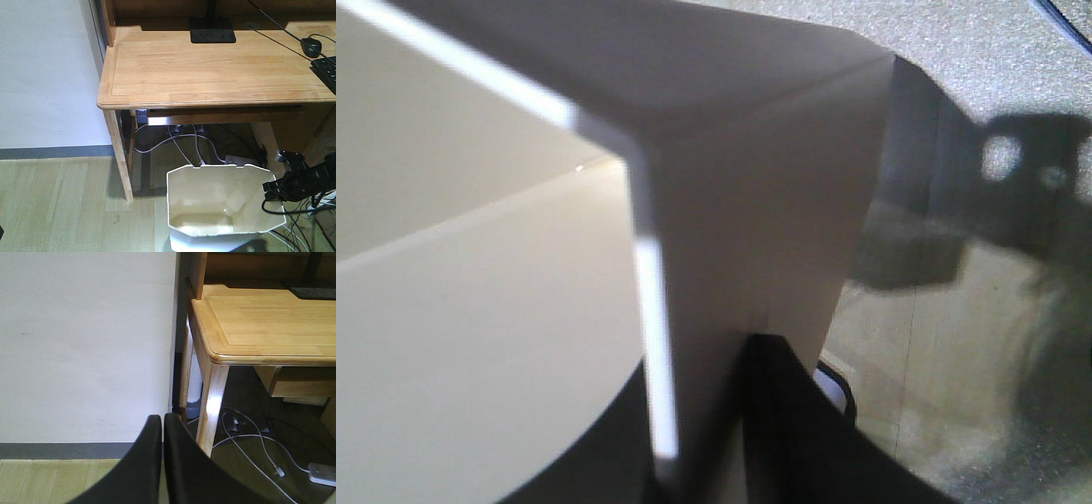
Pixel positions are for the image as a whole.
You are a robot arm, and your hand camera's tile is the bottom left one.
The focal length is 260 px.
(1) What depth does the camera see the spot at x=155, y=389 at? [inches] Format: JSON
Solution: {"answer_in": 37.2}
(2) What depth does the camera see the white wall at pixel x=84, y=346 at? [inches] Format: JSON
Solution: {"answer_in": 32.6}
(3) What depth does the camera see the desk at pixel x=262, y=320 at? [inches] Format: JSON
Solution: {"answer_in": 25.4}
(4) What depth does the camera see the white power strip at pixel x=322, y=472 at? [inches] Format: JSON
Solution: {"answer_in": 45.2}
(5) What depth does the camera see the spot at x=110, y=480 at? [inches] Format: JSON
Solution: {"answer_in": 2.7}
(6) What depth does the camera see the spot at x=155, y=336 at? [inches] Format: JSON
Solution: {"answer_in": 32.1}
